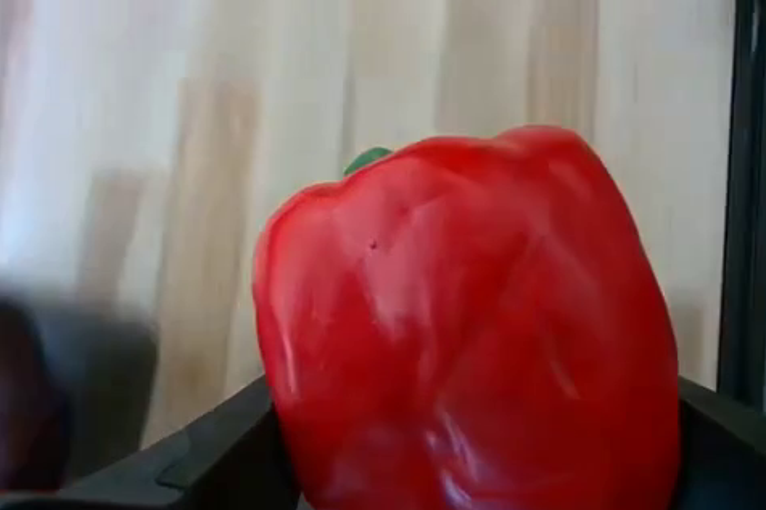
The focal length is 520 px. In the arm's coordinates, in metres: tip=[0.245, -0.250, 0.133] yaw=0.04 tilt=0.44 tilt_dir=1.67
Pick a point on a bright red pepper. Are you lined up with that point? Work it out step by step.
Bright red pepper: at (470, 354)
Spot straight below the gripper: (472, 386)
Offset right in the picture ≈ -0.003 m
Offset up in the picture ≈ 0.008 m
Picture right, in the arm's axes = (cos(yaw), sin(yaw)) = (cos(0.04), sin(0.04)) = (0.999, 0.040)
Picture up, in the arm's axes = (-sin(yaw), cos(yaw)) = (-0.040, 0.999)
Move = offset right × picture right + offset up × picture up = -0.003 × (0.999, 0.040) + 0.008 × (-0.040, 0.999) = (-0.003, 0.008) m
Goal = tip + move = (0.245, -0.250) + (-0.003, 0.008) = (0.242, -0.242) m
Length of the move = √((-0.003)² + 0.008²) = 0.009 m
Lined up (within 0.02 m)? 0.009 < 0.02, so yes
